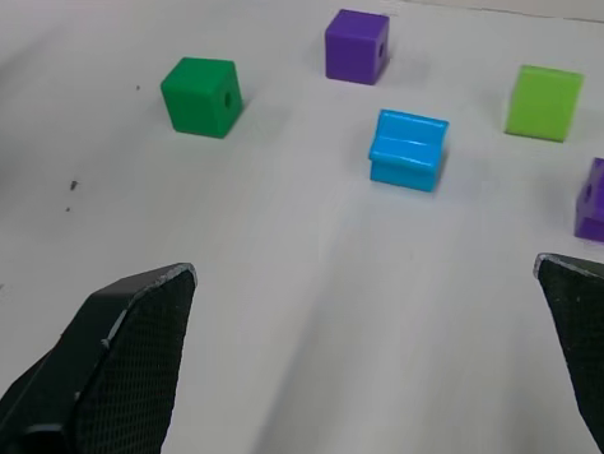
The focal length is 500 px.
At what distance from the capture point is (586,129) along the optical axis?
241 millimetres

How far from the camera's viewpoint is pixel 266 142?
0.850 ft

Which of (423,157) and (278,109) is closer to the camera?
(423,157)

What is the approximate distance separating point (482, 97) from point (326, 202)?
113 millimetres

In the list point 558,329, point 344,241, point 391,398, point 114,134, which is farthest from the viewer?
point 114,134

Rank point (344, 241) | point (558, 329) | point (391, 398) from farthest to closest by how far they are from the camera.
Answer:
point (344, 241), point (391, 398), point (558, 329)

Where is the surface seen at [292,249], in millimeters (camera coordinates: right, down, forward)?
(-4, 9, 207)

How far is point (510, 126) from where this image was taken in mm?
242

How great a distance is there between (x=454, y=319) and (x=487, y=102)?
0.456ft

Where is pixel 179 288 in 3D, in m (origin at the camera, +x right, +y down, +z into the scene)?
(-0.023, 0.012, 0.094)

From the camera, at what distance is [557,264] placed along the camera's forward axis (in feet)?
0.310

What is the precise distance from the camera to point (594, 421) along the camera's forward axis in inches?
3.20

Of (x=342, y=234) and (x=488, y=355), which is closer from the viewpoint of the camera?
(x=488, y=355)

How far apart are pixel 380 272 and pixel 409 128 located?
6.6 cm

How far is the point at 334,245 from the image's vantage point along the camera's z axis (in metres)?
0.206

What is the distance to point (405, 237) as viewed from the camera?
20.6cm

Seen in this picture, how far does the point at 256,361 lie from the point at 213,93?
135 millimetres

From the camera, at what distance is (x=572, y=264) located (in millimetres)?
90

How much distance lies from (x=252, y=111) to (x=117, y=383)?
22.9 centimetres

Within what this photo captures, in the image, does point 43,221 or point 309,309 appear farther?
point 43,221

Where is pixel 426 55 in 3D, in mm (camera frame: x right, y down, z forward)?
(76, -105, 304)

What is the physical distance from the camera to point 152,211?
0.230m

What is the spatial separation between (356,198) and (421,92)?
9.2 centimetres
